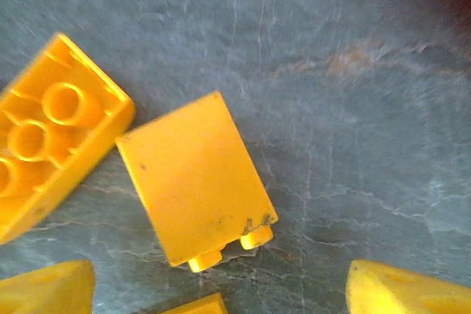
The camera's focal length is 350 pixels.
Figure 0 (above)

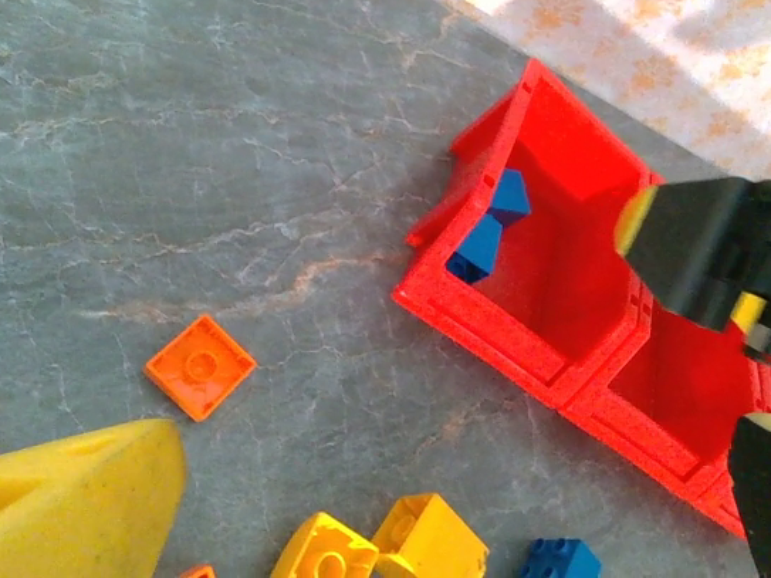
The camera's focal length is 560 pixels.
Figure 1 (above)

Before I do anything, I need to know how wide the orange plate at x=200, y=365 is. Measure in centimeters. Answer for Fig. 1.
3.3 centimetres.
